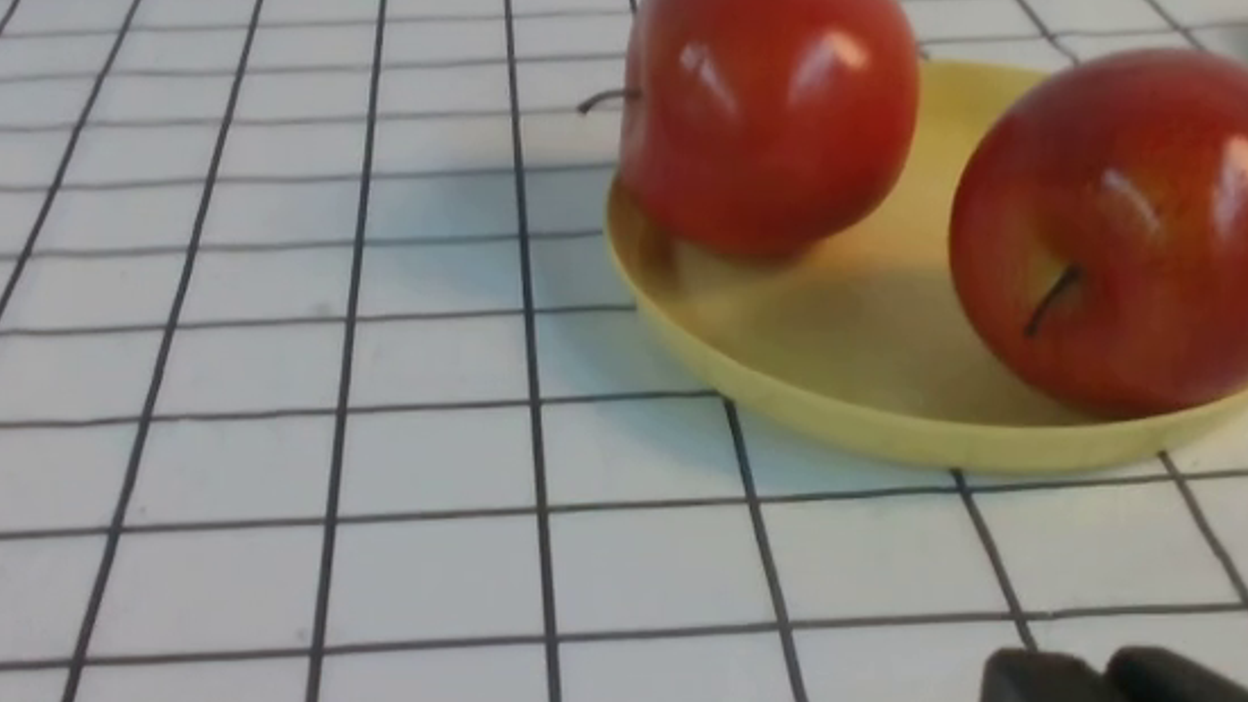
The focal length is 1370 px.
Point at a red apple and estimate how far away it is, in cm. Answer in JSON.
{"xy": [771, 93], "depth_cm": 33.1}
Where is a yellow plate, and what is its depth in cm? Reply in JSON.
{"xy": [845, 343], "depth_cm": 35.5}
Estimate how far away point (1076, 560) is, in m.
0.30
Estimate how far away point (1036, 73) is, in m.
0.42
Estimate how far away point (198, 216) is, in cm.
41.4
